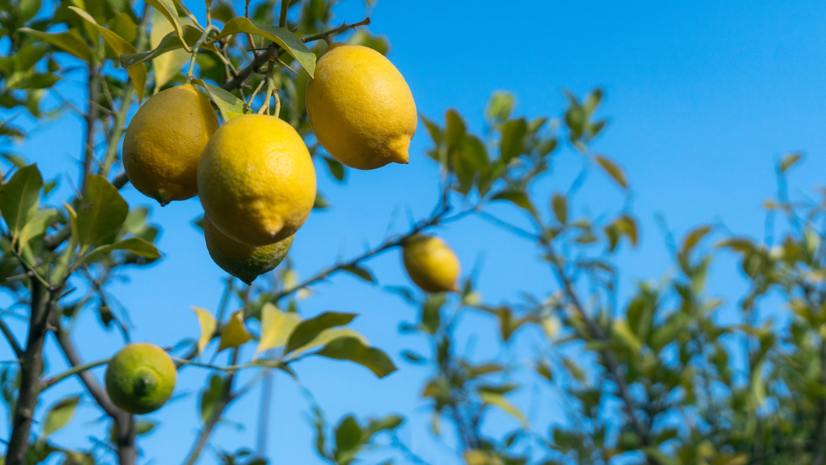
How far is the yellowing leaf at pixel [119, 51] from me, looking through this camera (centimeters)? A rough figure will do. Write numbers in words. Forty-eight centimetres.
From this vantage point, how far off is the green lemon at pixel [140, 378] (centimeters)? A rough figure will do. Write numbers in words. Fifty-one centimetres.
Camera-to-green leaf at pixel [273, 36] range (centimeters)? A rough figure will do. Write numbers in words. Thirty-eight centimetres.
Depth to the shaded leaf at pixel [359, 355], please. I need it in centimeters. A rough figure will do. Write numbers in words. Fifty-six centimetres.
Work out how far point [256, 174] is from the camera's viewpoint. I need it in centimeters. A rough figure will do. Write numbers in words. Thirty-seven centimetres.
